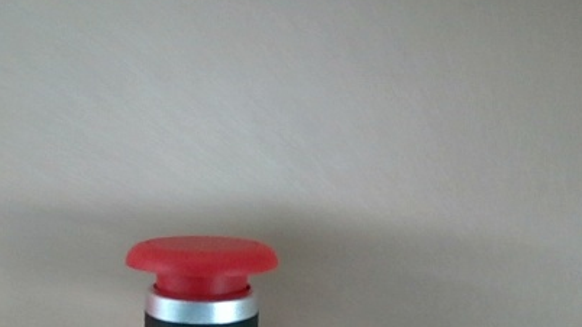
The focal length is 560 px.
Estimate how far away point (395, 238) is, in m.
0.22
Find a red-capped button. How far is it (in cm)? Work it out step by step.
Pixel: (203, 269)
Edges: (133, 268), (272, 268)
Size in pixels = 272 - 133 = 139 px
Actual size ≈ 3.6 cm
Depth = focal length × actual size / size in pixels = 560 × 3.6 / 139 = 14.5 cm
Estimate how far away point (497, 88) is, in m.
0.21
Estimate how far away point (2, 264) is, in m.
0.22
